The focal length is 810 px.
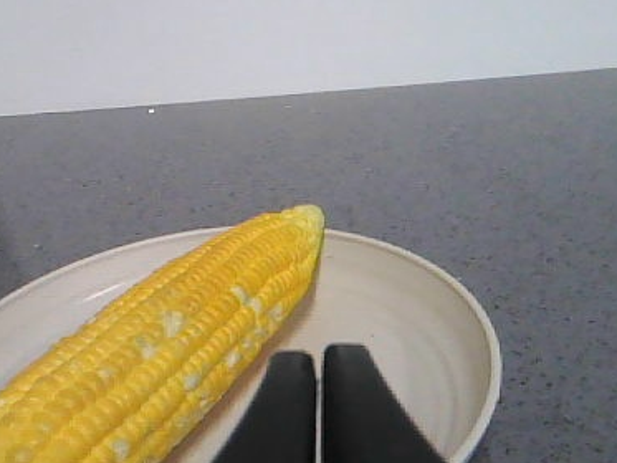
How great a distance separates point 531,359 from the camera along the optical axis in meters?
0.308

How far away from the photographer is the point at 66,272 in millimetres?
345

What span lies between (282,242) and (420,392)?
8.1 centimetres

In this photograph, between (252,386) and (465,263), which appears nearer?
(252,386)

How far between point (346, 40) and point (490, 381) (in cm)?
44.3

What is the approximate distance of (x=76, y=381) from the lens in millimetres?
240

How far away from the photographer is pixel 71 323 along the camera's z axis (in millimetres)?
328

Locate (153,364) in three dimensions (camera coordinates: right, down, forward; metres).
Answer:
(-0.048, 0.041, 0.255)

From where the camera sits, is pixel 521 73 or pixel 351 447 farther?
pixel 521 73

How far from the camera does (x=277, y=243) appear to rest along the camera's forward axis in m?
0.316

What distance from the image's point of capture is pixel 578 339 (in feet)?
1.041

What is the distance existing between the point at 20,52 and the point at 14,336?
1.302 feet

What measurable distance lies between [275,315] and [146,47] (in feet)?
1.327

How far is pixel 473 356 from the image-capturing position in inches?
10.84

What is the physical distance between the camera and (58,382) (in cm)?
23.8

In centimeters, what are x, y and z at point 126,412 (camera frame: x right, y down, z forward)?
(-5.3, 5.2, 24.1)

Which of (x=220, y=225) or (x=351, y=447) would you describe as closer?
(x=351, y=447)

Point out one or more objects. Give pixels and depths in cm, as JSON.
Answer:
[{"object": "cream plate", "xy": [450, 315], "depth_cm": 29.9}, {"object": "cob", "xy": [138, 382], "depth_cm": 24.8}]
